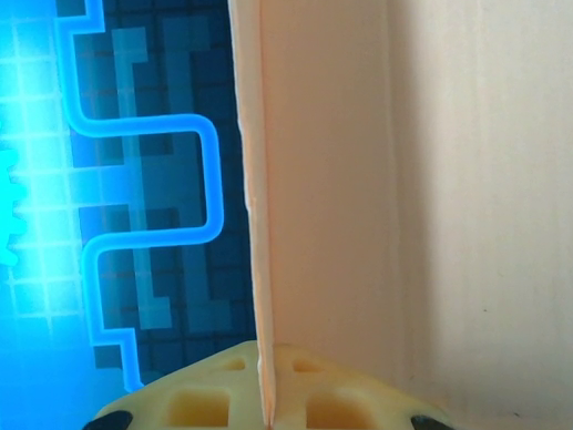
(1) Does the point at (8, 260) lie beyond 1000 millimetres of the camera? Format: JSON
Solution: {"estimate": false}
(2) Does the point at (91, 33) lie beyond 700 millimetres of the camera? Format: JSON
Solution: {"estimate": false}
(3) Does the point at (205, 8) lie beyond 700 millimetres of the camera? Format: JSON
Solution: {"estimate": false}
